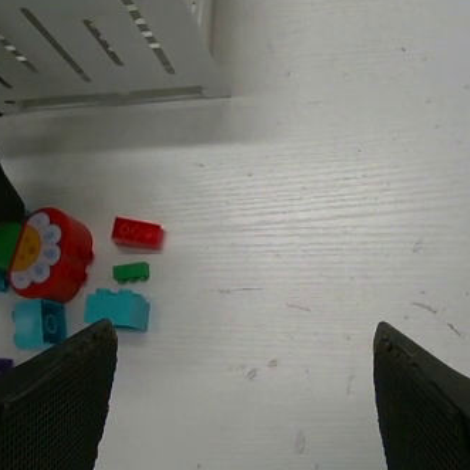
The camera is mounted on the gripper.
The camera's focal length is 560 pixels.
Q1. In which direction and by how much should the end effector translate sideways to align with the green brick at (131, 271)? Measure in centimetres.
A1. left: 8.8

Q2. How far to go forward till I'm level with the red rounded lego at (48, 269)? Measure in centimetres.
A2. 15.4

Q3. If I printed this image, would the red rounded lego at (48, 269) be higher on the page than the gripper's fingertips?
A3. yes

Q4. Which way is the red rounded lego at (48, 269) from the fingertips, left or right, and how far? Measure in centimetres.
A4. left: 14.0

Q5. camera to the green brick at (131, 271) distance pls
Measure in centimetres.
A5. 38.7

